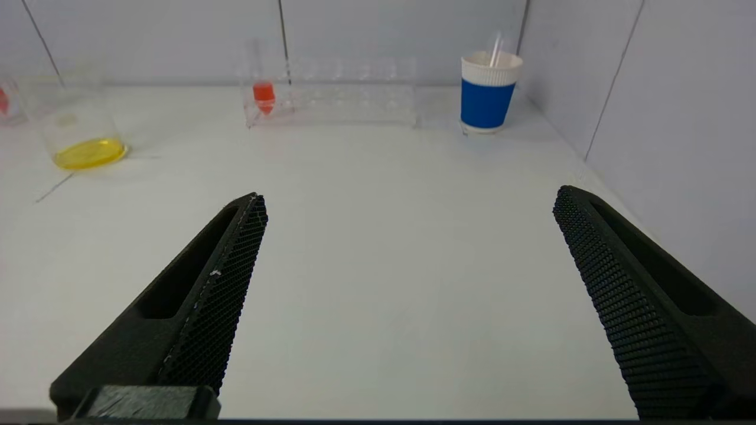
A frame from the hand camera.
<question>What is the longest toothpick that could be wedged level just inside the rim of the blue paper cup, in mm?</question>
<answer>65 mm</answer>
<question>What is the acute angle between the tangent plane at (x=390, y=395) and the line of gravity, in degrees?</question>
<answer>90°</answer>
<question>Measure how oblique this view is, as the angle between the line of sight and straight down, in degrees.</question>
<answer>54°</answer>
